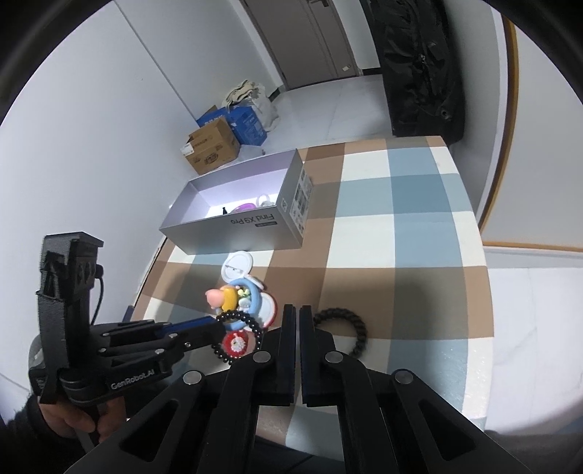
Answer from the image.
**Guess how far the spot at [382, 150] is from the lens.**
10.8 in

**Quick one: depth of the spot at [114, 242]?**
30.4 in

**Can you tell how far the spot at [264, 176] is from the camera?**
10.9 in

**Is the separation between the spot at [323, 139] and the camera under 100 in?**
yes

